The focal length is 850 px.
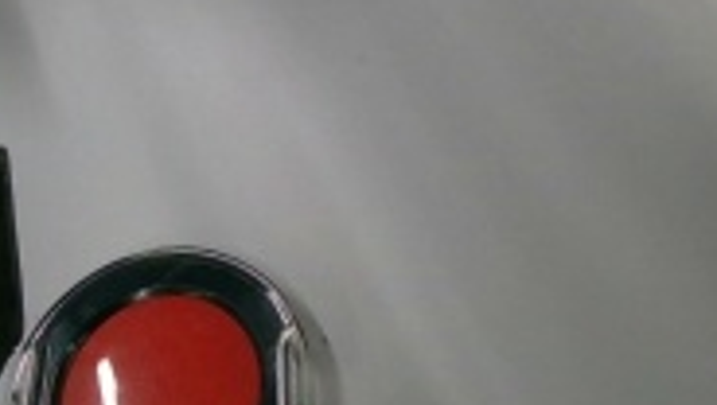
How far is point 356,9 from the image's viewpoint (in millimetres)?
219

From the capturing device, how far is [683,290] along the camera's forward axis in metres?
0.175

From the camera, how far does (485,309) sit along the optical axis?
17.7 cm

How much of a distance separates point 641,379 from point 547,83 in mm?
72

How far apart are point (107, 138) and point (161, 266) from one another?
4.5 centimetres

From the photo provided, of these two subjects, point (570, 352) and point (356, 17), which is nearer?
point (570, 352)

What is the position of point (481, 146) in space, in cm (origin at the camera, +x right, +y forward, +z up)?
(2.8, 19.5, 1.3)

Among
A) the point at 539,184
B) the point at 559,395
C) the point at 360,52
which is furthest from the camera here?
the point at 360,52

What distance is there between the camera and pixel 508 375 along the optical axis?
0.171 m

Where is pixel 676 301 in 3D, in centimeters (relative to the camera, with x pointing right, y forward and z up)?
(6.4, 17.4, -2.0)

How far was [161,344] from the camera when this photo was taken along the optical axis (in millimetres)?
172

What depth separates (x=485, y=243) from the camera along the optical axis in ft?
0.604

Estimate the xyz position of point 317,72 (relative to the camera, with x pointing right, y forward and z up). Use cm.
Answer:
(-1.0, 21.0, 3.3)

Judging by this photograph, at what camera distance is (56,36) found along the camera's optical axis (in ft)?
0.737

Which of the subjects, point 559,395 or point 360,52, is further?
point 360,52

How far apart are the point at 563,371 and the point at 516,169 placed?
1.81 inches

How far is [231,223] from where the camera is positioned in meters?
0.192

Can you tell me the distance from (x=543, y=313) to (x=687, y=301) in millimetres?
29

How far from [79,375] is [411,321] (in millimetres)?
67

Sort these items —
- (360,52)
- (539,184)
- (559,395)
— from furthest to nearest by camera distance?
(360,52) > (539,184) > (559,395)

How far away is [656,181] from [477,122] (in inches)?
1.64

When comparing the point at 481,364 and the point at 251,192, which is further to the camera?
the point at 251,192

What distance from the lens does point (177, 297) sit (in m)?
0.176
